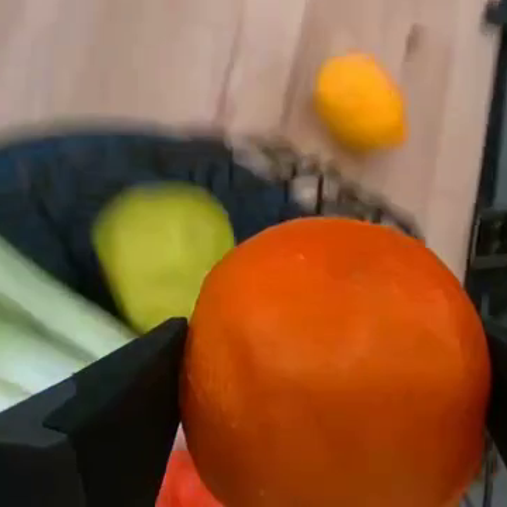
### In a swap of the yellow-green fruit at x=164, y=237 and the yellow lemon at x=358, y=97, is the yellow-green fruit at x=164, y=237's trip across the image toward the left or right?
right

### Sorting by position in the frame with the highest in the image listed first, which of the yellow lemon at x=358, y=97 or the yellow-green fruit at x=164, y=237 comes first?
the yellow lemon

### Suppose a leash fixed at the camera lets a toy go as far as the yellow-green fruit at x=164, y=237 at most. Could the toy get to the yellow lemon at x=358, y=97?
no

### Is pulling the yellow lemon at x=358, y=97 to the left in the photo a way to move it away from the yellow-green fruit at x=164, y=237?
no

